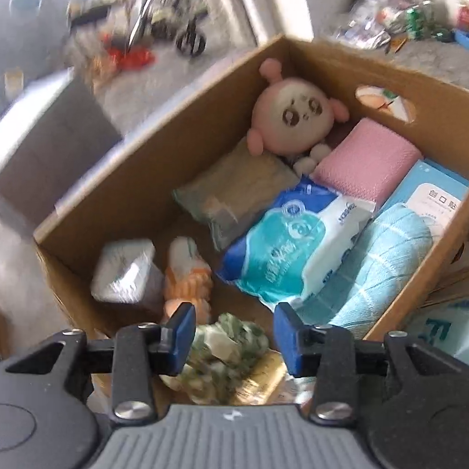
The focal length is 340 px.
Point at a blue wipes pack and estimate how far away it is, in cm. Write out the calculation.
Pixel: (290, 254)
Edge pixels: (253, 295), (336, 192)
Size in pixels = √((336 − 253)² + (295 − 192)²) = 132 px
Physical size ≈ 12.4 cm
Depth = focal length × physical size ÷ size in pixels = 340 × 12.4 ÷ 132 = 31.9 cm
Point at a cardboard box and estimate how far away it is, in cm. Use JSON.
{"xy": [457, 128], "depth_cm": 27.8}
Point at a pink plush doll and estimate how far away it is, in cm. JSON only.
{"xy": [292, 118], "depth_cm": 36.7}
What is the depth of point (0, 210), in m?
1.046
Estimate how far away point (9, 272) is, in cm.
129.5
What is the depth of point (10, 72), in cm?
169.4
